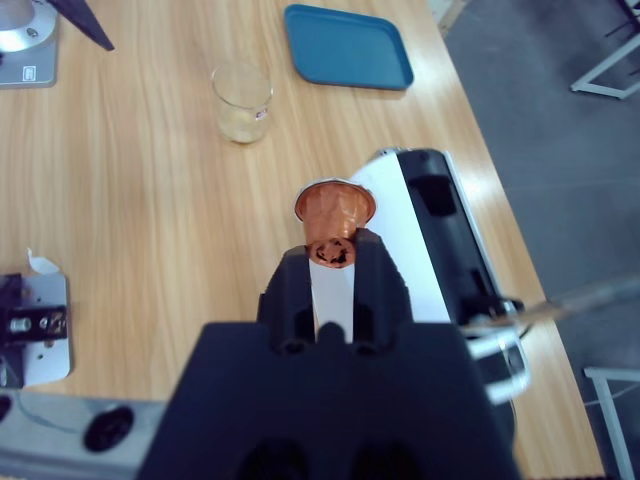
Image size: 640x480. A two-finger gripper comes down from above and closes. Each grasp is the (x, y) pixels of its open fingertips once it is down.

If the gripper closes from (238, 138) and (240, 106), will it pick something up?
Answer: Yes

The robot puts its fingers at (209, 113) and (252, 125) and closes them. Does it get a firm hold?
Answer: No

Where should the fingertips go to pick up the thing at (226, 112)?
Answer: [[209, 113], [273, 119]]

